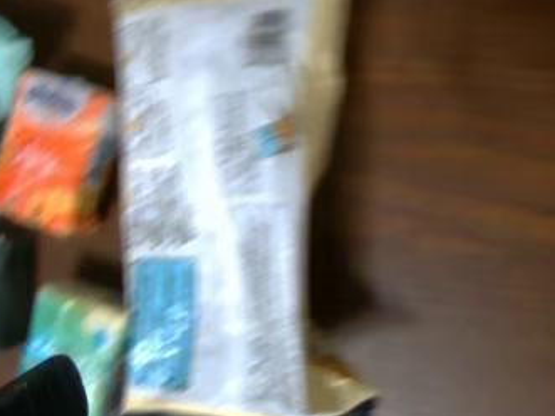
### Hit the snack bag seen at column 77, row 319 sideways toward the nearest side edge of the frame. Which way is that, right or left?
left

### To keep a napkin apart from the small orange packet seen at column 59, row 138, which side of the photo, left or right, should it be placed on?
right

